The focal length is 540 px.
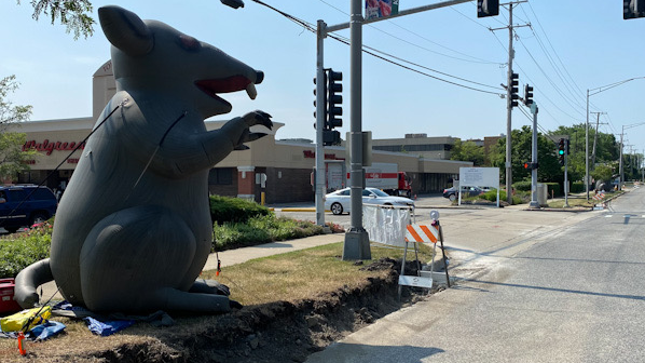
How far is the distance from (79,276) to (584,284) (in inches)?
320

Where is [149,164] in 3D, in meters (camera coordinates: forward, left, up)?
(5.02, 1.61, 0.16)

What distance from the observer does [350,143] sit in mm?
11061

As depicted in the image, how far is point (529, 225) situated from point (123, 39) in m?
20.6

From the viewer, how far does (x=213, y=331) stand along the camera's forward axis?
17.3 ft

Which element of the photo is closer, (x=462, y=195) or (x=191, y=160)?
(x=191, y=160)

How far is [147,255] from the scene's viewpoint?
4941 millimetres

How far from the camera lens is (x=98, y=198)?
507 cm

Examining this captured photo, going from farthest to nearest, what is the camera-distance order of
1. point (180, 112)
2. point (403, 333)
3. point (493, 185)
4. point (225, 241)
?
point (493, 185) > point (225, 241) > point (403, 333) > point (180, 112)

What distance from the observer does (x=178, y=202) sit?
208 inches

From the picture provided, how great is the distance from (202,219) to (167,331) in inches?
44.8

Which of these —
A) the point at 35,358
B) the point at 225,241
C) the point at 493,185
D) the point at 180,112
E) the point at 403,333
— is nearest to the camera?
the point at 35,358

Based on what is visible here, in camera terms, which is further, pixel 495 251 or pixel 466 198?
pixel 466 198

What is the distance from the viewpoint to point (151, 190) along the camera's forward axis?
202 inches

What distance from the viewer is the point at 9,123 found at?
1033 inches

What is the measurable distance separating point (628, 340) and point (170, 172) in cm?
526

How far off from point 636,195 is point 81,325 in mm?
70201

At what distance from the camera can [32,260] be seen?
894 centimetres

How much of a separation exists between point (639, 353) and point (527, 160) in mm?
56701

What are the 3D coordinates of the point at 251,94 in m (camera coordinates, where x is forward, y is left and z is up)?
(6.08, 0.79, 0.97)

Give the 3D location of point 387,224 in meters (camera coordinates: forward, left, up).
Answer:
(13.01, -1.56, -1.02)

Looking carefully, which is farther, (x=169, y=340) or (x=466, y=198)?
(x=466, y=198)

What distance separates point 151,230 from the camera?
4931 mm
